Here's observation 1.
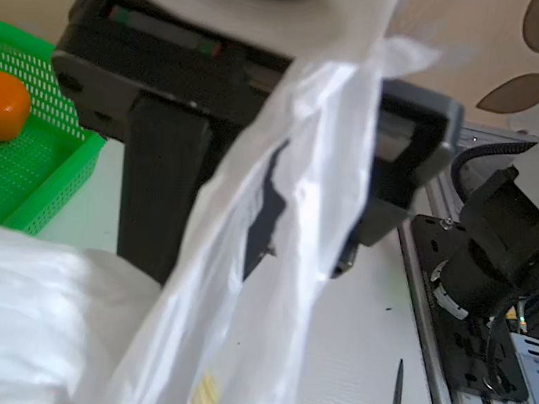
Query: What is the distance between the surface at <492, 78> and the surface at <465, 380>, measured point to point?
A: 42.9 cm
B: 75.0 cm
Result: A
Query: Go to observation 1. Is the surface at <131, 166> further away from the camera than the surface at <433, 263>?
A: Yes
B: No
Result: B
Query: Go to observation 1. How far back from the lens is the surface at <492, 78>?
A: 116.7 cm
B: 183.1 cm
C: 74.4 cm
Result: C
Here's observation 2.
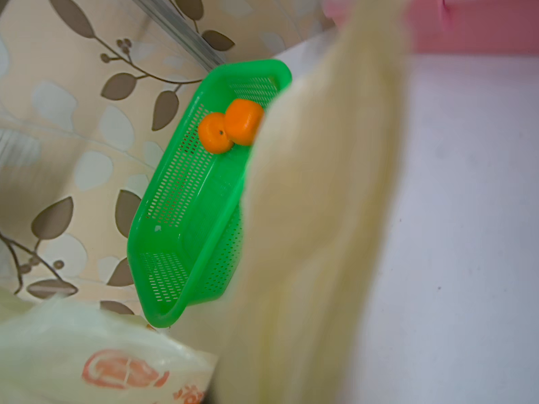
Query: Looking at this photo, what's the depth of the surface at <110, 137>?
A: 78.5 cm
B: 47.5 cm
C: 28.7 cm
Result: B
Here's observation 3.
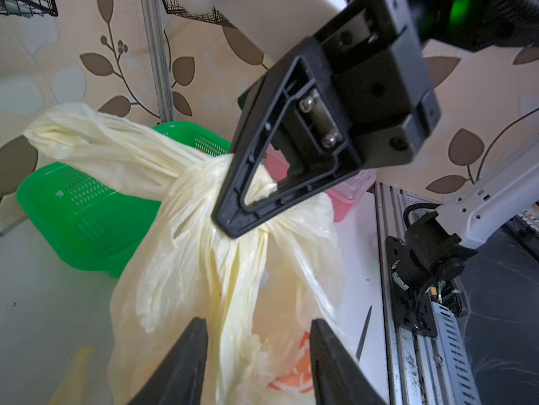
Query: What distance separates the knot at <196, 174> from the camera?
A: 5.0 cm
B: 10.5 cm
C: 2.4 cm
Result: B
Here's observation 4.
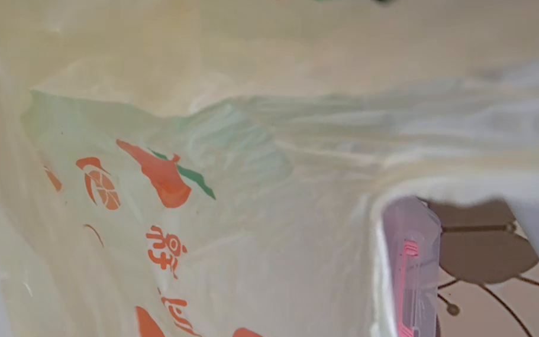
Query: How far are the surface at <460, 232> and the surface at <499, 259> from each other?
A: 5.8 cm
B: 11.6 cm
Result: A
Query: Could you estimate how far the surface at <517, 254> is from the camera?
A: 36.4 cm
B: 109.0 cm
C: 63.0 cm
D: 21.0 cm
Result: C
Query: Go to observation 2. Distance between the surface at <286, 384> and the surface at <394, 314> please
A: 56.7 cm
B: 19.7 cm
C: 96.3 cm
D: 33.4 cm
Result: B
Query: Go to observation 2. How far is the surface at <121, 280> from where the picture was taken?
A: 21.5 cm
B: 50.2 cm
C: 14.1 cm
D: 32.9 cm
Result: B
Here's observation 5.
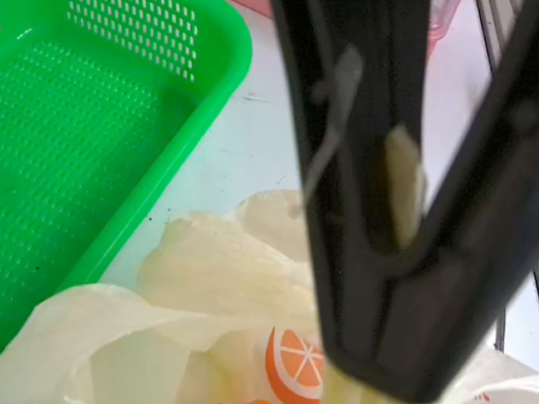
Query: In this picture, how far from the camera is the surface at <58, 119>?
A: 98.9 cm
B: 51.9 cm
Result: B
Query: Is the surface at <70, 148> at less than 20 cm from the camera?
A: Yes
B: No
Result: B
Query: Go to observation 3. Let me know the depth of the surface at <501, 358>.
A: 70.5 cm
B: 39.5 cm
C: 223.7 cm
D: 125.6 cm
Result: B
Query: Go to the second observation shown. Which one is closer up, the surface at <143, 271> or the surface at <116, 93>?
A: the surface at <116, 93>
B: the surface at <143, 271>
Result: B
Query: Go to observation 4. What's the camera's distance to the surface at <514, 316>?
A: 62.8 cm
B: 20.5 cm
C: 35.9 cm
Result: A
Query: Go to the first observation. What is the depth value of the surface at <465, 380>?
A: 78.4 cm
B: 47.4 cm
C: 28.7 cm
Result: B
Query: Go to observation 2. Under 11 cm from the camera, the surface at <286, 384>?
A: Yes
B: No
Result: A
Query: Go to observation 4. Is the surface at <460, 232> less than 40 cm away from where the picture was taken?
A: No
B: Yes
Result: A
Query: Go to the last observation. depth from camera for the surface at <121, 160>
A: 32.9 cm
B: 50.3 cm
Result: B
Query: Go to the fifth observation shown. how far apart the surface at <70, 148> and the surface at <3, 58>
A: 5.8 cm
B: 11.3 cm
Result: B
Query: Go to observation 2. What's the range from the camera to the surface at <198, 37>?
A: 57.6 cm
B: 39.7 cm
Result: A
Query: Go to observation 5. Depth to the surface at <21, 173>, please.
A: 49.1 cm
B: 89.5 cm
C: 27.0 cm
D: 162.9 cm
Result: A
